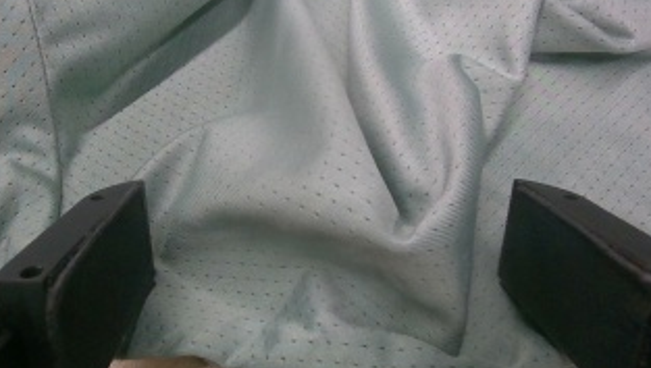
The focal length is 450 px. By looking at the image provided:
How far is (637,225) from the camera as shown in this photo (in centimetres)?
11.0

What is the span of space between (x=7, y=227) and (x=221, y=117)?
0.058 metres

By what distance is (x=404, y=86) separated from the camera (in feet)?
0.413

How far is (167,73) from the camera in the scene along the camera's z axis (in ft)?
0.414

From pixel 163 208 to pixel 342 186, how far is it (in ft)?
0.141

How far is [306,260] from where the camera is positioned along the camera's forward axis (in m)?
0.103

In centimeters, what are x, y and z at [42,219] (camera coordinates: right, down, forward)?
(-6.6, 0.8, 9.9)

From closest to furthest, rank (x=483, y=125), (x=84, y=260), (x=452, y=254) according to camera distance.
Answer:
(x=84, y=260)
(x=452, y=254)
(x=483, y=125)

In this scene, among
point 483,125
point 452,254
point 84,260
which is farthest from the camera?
point 483,125

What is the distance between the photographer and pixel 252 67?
0.130 m

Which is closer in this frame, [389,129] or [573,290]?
[573,290]

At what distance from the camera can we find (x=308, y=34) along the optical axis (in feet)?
0.405

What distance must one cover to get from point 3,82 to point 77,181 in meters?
0.028

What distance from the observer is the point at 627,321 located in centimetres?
6.6

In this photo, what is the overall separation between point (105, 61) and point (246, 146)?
0.140 feet

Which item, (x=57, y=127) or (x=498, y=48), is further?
(x=498, y=48)

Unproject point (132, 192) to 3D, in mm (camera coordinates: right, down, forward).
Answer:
(-36, 2, 80)

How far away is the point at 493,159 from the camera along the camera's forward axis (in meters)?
0.124

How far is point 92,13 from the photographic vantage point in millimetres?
103

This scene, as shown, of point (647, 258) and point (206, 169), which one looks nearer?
point (647, 258)

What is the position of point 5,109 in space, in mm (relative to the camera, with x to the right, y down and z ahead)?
(-74, -17, 97)
